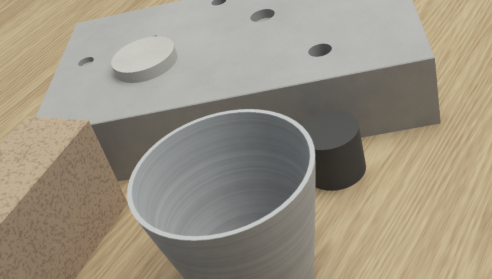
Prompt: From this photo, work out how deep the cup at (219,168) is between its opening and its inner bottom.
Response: About 59 millimetres.

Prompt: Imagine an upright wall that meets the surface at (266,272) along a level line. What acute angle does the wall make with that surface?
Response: About 11 degrees.

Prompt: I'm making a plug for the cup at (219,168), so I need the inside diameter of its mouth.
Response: About 73 millimetres.

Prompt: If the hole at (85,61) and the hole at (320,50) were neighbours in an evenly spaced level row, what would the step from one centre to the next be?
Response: About 150 millimetres.

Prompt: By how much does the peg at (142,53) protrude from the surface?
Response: About 7 millimetres.

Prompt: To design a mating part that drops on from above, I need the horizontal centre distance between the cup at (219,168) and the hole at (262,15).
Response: About 168 millimetres.

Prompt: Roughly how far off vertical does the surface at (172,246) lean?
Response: About 9 degrees.

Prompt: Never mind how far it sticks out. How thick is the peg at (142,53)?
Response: About 38 millimetres.

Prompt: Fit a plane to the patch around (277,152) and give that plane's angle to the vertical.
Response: About 11 degrees.

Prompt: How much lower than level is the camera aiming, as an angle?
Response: About 36 degrees.

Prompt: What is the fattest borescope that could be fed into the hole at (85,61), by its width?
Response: About 10 millimetres.

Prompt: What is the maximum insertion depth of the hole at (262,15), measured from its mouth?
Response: About 6 millimetres.

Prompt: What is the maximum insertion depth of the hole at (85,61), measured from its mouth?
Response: About 4 millimetres.

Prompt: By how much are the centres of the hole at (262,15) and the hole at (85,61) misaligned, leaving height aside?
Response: About 113 millimetres.

